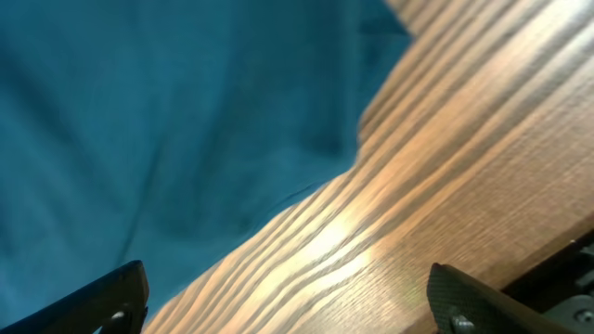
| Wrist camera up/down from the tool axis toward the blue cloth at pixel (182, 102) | up |
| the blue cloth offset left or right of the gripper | left by 5.9 centimeters |
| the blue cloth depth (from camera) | 15.7 centimeters |
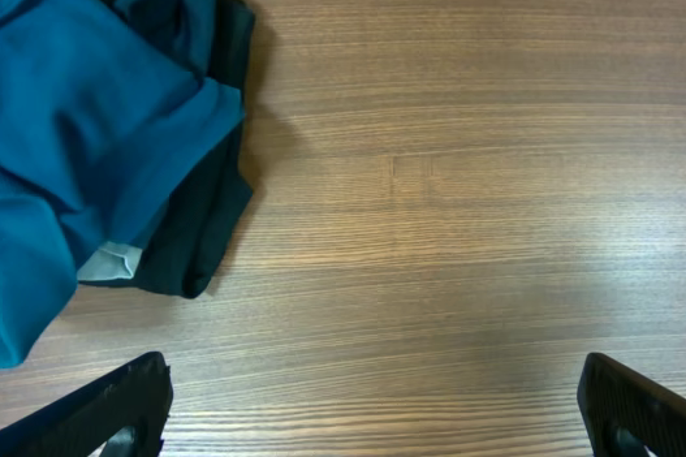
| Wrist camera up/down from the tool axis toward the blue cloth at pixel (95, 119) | up |
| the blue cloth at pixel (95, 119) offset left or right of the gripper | left by 15.3 centimeters |
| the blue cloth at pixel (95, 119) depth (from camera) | 22.6 centimeters |
